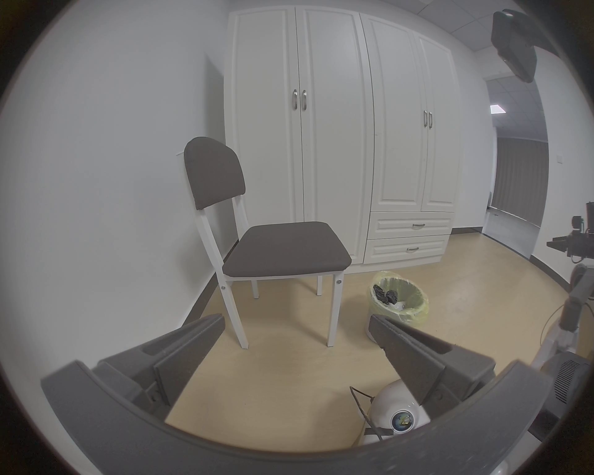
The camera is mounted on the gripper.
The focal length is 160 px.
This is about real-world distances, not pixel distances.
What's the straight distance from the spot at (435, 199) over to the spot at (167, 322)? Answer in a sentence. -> The distance separating the spot at (435, 199) and the spot at (167, 322) is roughly 167.5 centimetres.
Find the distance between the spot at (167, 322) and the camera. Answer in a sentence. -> The spot at (167, 322) appears at a camera distance of 51.0 centimetres.
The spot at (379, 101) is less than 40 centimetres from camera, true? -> No.
